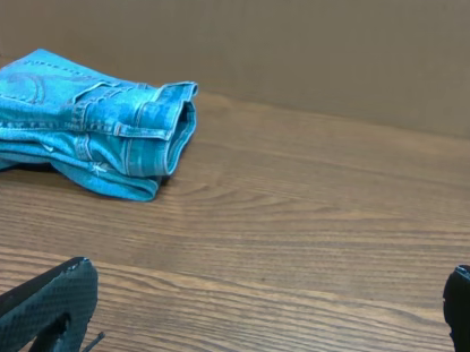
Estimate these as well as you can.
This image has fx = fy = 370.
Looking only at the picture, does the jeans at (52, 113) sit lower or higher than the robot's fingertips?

higher

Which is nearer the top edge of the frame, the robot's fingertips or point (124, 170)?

point (124, 170)

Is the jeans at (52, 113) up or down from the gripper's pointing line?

down

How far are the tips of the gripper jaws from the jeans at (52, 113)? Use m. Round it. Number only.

0.34

